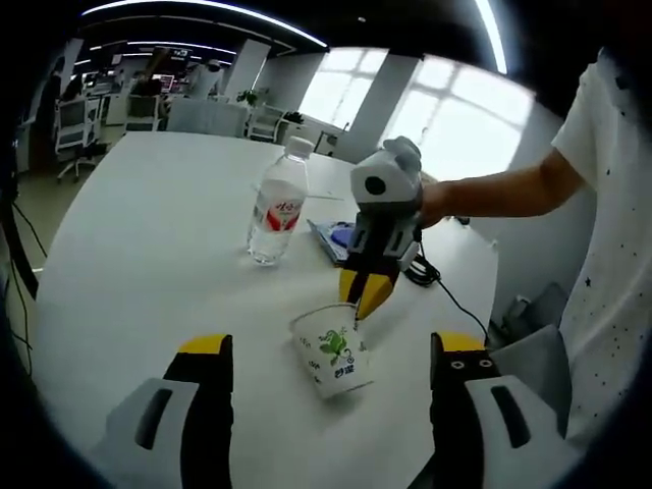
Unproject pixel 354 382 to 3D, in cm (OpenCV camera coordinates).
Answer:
(1.9, 12.0, 15.5)

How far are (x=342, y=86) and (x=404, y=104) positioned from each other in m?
1.427

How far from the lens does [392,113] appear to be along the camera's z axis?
2.582m

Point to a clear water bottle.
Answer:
[276,205]

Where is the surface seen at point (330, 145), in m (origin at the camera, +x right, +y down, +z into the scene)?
(-0.016, -1.541, 3.137)

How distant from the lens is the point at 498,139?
1.697 meters

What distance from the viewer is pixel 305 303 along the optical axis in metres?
0.269

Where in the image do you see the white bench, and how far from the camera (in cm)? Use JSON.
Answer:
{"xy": [154, 235], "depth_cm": 23.2}

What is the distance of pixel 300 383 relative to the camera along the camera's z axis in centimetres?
17.5

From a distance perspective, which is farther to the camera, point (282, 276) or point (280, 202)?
point (282, 276)

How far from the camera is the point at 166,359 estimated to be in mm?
129

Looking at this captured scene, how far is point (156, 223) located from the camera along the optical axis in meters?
0.251

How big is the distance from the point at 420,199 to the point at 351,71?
13.633ft

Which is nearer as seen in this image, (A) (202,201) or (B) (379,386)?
(B) (379,386)

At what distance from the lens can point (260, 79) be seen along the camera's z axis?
4.670 metres

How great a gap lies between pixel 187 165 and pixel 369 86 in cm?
354.4

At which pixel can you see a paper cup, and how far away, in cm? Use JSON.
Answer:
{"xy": [334, 352], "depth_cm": 16.4}

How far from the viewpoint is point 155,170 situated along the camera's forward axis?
1.189 feet

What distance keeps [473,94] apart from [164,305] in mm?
3196

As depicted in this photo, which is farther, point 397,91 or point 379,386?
point 397,91
